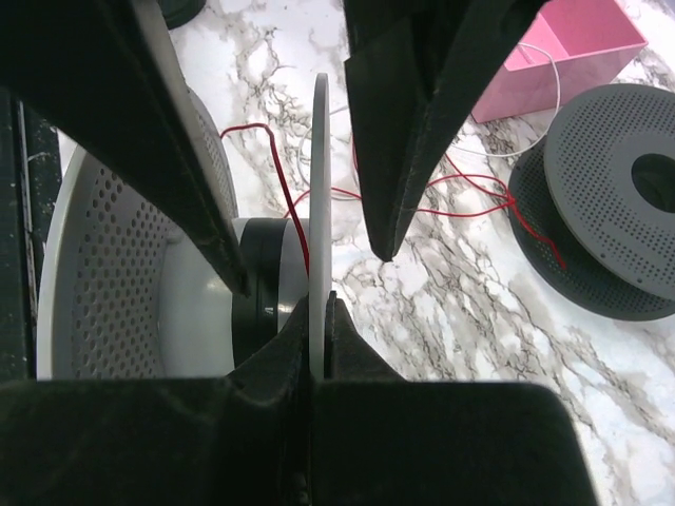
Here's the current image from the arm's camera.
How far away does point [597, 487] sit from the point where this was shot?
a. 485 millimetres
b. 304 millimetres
b

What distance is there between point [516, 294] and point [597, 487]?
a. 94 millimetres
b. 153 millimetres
b

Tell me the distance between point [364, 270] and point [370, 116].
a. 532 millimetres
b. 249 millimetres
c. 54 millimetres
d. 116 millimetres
b

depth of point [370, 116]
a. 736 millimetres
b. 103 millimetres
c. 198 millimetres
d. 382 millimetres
b

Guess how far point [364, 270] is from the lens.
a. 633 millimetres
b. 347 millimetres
b

